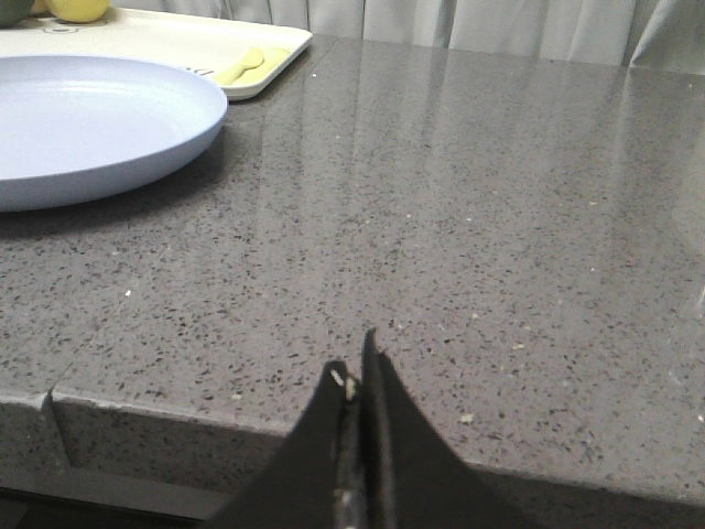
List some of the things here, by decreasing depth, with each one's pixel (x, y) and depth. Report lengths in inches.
- cream tray: [205, 46], 23.2 in
- yellow spoon: [253, 57], 21.6 in
- light blue plate: [74, 129], 14.4 in

